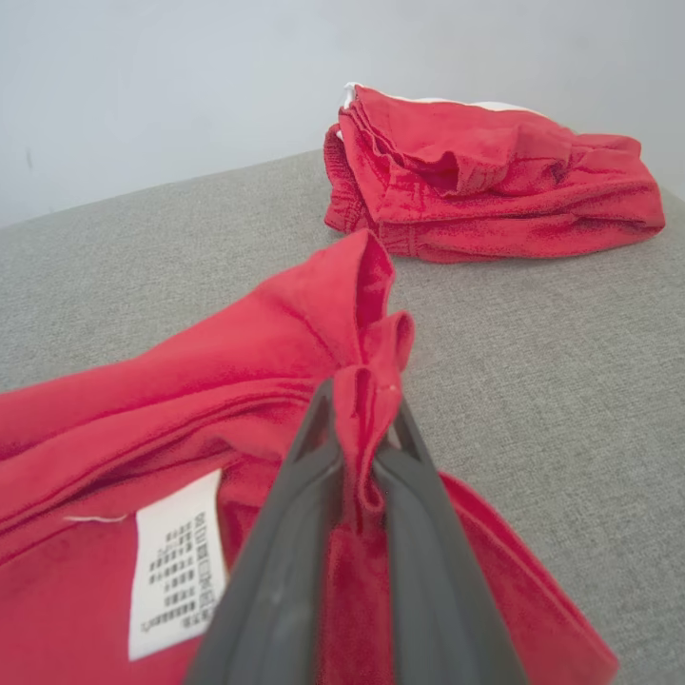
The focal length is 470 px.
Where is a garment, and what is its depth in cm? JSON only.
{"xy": [473, 182], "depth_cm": 20.6}
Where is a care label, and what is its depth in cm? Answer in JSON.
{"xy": [172, 519], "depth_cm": 13.8}
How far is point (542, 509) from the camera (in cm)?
15.4
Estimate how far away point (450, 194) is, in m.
0.216
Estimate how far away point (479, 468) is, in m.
0.165
